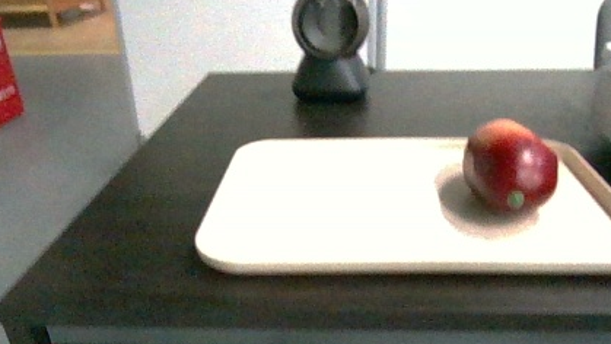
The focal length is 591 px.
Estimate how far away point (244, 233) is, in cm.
43.0
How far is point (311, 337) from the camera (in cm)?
36.2
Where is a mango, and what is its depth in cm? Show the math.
Location: (509, 166)
Opposite edges: (480, 196), (540, 136)
Size in the image = sqrt((540 - 480)^2 + (196 - 136)^2) = 85 px
True size: about 6.3 cm
Distance from the camera = focal length * true size / size in the image = 591 * 6.3 / 85 = 43.8 cm
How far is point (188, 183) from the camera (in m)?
0.525
